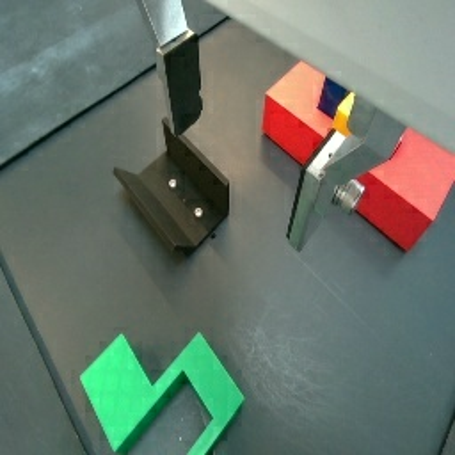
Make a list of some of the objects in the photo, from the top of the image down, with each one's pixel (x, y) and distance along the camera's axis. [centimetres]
1. blue block: [331, 96]; 34.8 cm
2. red block: [292, 118]; 36.7 cm
3. yellow block: [340, 123]; 33.4 cm
4. black metal bracket: [183, 198]; 36.3 cm
5. red block: [402, 198]; 30.3 cm
6. green plastic block: [116, 384]; 24.4 cm

